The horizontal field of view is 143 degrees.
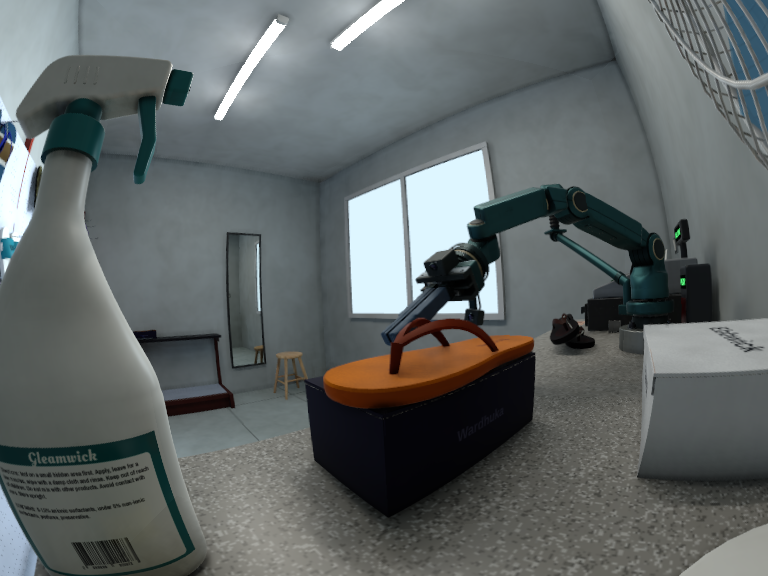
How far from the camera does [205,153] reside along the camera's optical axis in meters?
2.658

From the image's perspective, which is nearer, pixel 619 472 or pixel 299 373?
pixel 619 472

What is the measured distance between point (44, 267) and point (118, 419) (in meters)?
0.067

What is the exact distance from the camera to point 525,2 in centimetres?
105.6

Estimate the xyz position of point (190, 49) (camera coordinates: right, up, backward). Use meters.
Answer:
(-1.215, 1.498, -1.242)

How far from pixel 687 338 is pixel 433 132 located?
280.9 cm

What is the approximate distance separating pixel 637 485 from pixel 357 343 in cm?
334.2

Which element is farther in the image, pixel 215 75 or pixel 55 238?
pixel 215 75

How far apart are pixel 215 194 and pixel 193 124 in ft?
3.238

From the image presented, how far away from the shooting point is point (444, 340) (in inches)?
11.46

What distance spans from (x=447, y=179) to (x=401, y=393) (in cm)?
257.0

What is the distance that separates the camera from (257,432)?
2067mm

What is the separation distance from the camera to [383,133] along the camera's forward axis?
274.6 centimetres

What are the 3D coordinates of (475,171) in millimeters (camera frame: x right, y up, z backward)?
(736, 937, -2278)

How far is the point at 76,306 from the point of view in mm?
77

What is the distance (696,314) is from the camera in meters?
0.394

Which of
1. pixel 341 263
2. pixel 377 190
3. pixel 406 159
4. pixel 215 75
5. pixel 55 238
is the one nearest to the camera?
pixel 55 238

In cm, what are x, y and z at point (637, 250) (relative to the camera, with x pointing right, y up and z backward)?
(51.9, 7.7, -47.7)

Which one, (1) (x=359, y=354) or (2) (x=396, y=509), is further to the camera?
(1) (x=359, y=354)

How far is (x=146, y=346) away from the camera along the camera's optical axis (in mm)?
2385

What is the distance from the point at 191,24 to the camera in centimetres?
104.4

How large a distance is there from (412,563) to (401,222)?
287.2 cm

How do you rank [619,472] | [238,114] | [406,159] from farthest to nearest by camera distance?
[406,159], [238,114], [619,472]
